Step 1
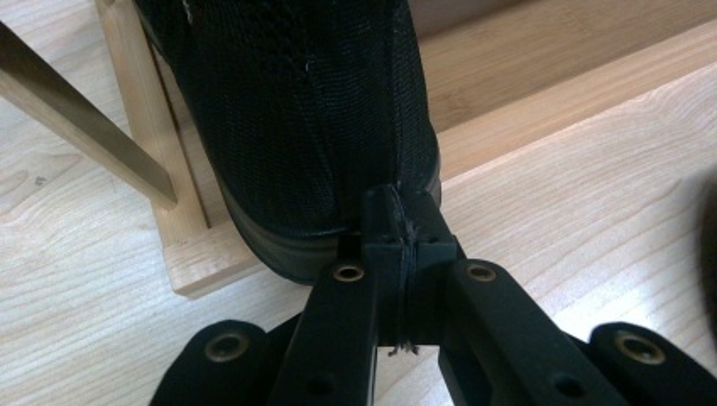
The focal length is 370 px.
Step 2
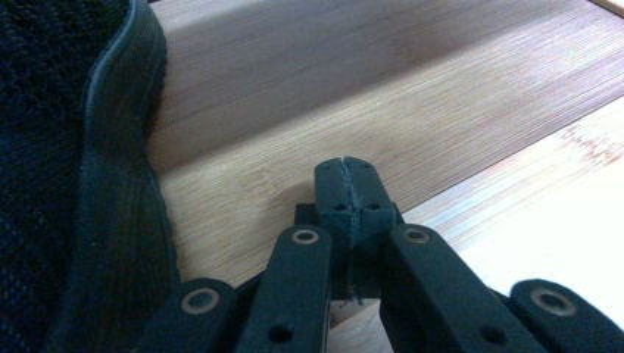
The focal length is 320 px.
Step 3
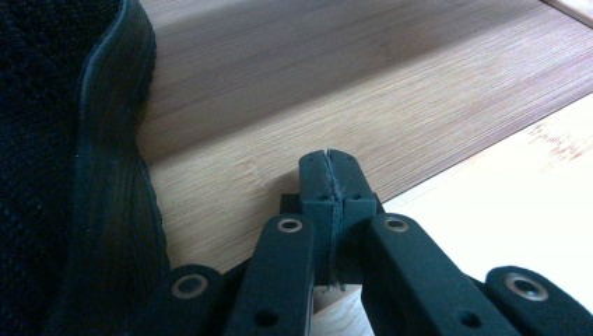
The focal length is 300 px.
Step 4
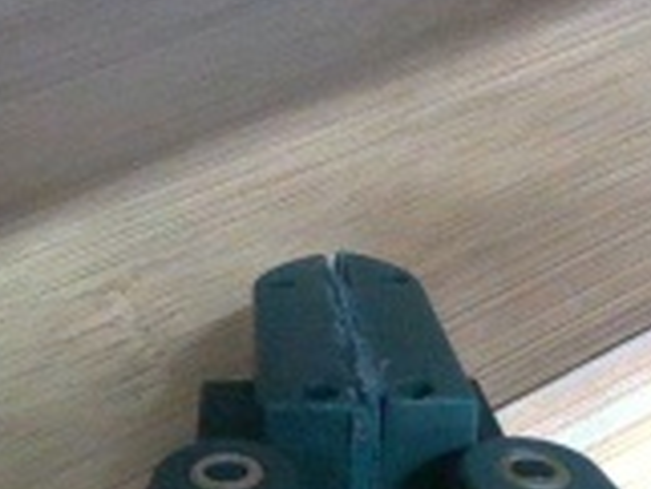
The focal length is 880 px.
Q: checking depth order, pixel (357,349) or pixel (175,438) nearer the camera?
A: pixel (357,349)
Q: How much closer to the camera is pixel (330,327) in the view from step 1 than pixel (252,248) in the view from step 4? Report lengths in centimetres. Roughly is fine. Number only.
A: 7
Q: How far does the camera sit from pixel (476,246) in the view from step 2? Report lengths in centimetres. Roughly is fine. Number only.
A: 11
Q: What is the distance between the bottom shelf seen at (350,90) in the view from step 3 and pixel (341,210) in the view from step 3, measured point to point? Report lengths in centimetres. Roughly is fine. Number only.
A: 9
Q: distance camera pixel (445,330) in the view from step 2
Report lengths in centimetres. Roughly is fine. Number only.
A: 5
